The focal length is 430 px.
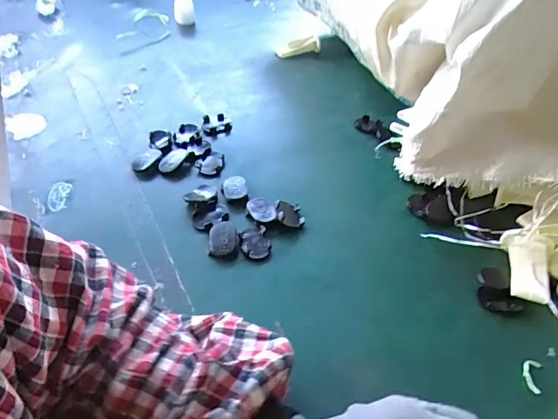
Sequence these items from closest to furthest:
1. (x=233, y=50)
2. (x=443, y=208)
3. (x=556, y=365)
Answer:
(x=556, y=365)
(x=443, y=208)
(x=233, y=50)

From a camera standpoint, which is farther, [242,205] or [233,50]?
[233,50]

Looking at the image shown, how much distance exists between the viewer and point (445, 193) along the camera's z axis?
1.704 feet

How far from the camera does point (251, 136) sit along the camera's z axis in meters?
0.633

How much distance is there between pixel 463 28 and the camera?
403mm

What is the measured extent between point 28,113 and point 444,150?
22.67 inches

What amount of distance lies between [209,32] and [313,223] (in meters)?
0.576

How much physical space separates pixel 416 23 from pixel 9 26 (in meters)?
0.815

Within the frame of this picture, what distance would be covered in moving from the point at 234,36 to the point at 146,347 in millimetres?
650

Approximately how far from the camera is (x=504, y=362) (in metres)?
0.380

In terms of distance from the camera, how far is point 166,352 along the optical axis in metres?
0.318

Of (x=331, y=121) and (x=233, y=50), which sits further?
(x=233, y=50)

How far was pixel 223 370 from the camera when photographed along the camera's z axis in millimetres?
299

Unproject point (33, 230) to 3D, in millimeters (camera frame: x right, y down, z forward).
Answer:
(-156, 13, 276)

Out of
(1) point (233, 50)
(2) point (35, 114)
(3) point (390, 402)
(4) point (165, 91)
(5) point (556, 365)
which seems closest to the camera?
(3) point (390, 402)

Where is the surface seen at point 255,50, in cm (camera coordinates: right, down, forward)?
(-4.6, -30.8, 83.7)

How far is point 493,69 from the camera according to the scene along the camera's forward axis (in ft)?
1.254

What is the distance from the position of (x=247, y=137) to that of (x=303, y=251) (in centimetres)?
23.6

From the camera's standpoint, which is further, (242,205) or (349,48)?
(349,48)

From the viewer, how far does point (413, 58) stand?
46.9 centimetres

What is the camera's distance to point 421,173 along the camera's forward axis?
0.469 m

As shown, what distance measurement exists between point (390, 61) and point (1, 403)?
1.527ft

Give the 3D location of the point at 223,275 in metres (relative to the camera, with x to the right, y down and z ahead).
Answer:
(-0.056, 0.067, 0.443)
